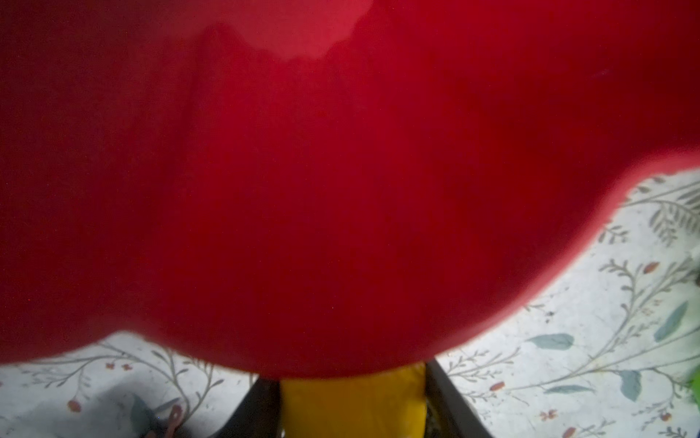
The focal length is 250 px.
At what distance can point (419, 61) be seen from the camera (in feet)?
0.20

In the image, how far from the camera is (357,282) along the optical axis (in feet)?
0.17

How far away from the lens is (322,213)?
0.197 feet

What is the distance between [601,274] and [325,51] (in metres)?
0.14

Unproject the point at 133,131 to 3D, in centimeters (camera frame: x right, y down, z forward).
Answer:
(-5.6, -2.1, 6.4)

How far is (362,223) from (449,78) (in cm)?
3.8

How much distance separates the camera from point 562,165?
43mm

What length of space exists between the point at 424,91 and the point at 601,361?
0.548 feet

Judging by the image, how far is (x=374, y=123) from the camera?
64 mm

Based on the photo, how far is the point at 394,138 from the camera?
6.2 cm

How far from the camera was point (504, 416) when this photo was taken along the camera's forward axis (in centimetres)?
14.0

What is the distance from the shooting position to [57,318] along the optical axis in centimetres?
4.6

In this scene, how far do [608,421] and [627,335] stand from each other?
6.7 centimetres

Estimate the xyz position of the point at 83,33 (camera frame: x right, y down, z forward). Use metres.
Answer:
(-0.070, -0.045, 0.065)

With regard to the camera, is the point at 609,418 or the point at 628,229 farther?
the point at 609,418

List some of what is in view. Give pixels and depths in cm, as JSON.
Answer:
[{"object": "small yellow plastic pear-like fruit", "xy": [352, 414], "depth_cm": 6.5}]

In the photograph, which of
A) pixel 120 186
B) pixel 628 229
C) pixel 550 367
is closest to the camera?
pixel 120 186

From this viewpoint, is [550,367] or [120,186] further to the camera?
[550,367]
